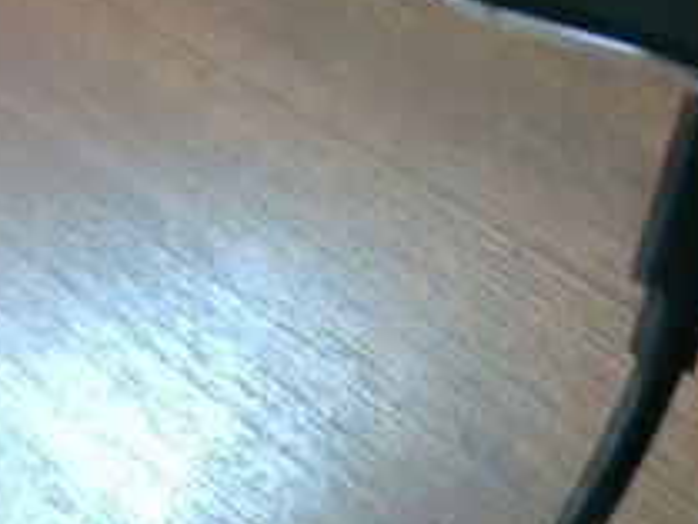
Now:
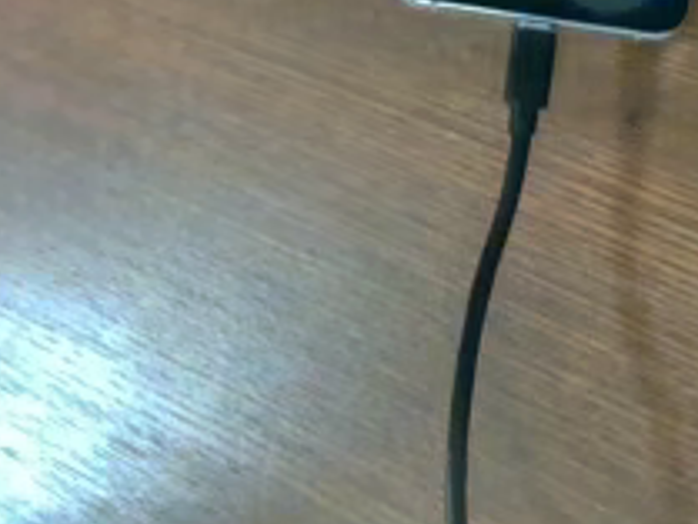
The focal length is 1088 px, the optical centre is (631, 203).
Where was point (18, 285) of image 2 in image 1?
[73, 381]
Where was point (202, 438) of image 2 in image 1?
out of view
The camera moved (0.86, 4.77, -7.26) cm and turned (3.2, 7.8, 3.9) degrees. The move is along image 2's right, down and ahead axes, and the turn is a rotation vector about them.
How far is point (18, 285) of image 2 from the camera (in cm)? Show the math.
Match in image 1: (73, 381)
Lens distortion: small
With the camera's turn undone = (73, 381) rotated by (-3.2, -7.8, -3.9) degrees = (-121, 509)
Shift in y = 509 - 285 = 224 px
Pixels from centre = 509 - 203 = 306 px
Depth = (focal length * move down - pixels from centre * move ahead) / shift = (1088 * 4.77 - 306 * (-7.26)) / 224 = (5189.76 - (-2221.56)) / 224 = 7411.32 / 224 = 33.1 cm
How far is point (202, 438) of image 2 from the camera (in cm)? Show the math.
Match in image 1: out of view, so can't triangulate
Depth by eye: about 29.8 cm
